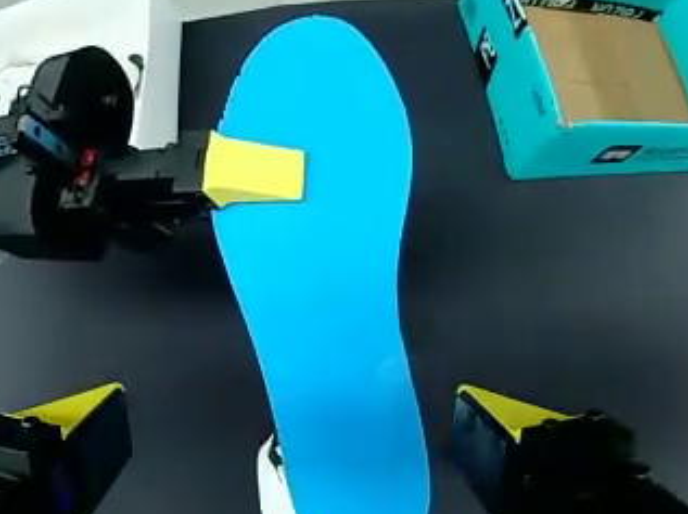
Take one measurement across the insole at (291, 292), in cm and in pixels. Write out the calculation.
Actual size: about 6.6 cm
Edges: (234, 296), (397, 287)
Size in the image = sqrt((397 - 234)^2 + (296 - 287)^2) = 163 px
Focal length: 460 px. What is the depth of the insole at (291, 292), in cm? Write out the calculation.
Distance from the camera = focal length * actual size / size in the image = 460 * 6.6 / 163 = 18.6 cm
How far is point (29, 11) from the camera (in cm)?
49.9
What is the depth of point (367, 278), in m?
0.177
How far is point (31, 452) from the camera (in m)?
0.063
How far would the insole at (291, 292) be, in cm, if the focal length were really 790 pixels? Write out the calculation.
Distance from the camera = focal length * actual size / size in the image = 790 * 6.6 / 163 = 32.0 cm
